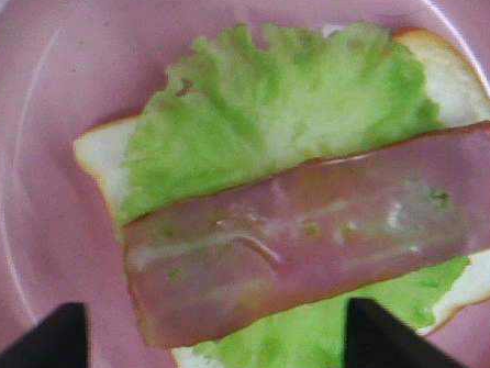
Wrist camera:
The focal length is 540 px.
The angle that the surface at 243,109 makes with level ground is 9°.
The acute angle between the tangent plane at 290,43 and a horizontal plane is 31°.
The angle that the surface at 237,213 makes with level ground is 8°.
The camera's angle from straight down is 12°.
